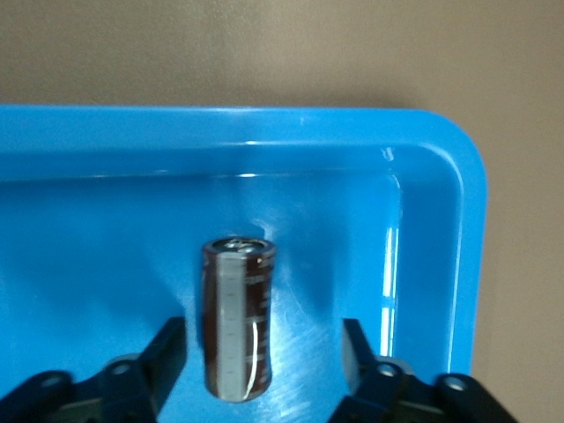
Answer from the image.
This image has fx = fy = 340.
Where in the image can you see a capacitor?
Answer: x=237, y=319
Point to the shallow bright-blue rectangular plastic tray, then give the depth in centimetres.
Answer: x=441, y=159, 14 cm
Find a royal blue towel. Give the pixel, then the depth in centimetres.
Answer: Not visible.
